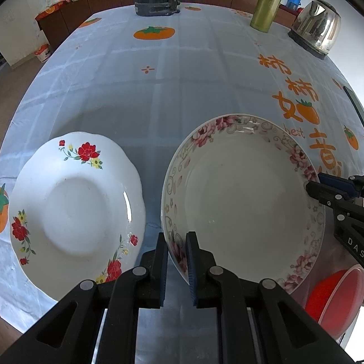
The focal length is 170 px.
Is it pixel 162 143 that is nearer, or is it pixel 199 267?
pixel 199 267

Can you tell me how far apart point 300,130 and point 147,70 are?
0.819ft

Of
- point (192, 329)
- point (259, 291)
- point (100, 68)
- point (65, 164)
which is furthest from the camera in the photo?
point (100, 68)

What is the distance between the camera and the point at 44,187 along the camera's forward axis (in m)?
0.157

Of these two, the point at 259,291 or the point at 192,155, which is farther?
the point at 192,155

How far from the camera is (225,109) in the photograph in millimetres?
206

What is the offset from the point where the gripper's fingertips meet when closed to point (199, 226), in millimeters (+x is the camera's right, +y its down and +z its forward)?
(21, -3, 20)

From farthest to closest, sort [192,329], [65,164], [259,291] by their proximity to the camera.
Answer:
[65,164]
[192,329]
[259,291]

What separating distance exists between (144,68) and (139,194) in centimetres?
21.0

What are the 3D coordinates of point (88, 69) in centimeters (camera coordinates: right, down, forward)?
(-16.5, -20.6, 22.7)

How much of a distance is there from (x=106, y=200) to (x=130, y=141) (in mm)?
71

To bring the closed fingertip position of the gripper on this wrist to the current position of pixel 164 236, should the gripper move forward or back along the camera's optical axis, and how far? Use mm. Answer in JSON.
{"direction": "back", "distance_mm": 19}

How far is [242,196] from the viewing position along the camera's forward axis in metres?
0.161

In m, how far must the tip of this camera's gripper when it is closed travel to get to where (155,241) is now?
0.039

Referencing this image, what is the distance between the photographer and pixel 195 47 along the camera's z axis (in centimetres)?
25.1

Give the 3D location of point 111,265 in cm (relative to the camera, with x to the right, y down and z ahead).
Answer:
(-6.4, 7.5, 13.3)

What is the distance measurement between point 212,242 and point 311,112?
0.282 metres

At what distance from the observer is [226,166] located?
161 millimetres

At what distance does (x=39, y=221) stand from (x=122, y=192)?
0.120m

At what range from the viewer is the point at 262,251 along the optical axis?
0.493ft

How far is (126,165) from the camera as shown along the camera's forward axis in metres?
0.148

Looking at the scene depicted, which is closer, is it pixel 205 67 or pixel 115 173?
pixel 115 173

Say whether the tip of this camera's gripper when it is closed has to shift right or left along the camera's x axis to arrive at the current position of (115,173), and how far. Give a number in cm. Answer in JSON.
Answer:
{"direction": "left", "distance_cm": 5.8}

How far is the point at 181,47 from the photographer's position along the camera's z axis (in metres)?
0.249

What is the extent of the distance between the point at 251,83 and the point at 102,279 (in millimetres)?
324

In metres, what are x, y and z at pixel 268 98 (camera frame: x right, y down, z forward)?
(0.134, -0.130, 0.220)

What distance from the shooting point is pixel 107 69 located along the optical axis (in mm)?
225
